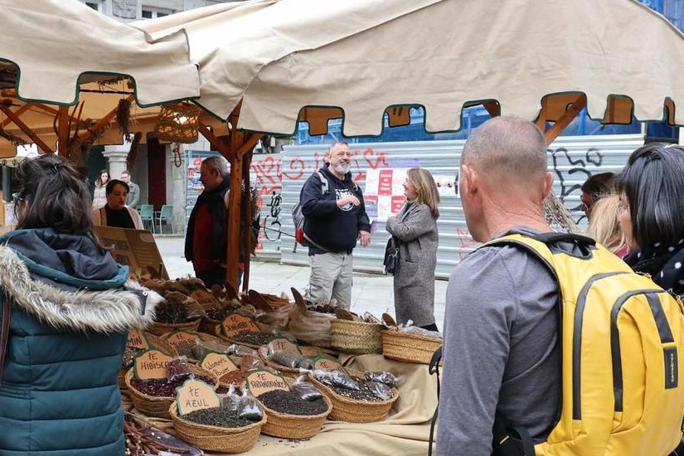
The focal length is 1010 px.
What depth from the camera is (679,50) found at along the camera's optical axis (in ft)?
18.2

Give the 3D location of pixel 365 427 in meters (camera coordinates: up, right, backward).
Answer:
(-0.90, 0.10, -4.59)

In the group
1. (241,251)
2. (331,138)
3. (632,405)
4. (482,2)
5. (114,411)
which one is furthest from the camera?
(331,138)

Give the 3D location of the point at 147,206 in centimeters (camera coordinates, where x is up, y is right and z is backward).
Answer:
(63, -558, -2886)

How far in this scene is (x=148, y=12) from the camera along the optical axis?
28281 mm

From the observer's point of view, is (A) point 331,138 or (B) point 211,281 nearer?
(B) point 211,281

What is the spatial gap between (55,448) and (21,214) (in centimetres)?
75

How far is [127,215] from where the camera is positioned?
9404mm

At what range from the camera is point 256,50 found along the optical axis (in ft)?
13.8

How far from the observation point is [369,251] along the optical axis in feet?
67.5

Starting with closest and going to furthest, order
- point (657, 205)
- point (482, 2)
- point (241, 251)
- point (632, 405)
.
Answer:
point (632, 405)
point (657, 205)
point (482, 2)
point (241, 251)

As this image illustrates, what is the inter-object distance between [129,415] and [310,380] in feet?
3.32

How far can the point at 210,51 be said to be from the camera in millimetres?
4149

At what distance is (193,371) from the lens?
479cm

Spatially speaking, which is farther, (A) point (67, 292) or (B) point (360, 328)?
(B) point (360, 328)

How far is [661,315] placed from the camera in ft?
6.75

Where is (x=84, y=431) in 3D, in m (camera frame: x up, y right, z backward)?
(-0.64, -0.80, -3.06)

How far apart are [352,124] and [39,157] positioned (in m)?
1.79

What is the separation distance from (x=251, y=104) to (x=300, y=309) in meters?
2.21

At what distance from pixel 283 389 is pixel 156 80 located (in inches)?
64.4

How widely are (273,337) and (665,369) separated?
3975 millimetres

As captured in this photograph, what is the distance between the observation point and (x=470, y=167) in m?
2.17
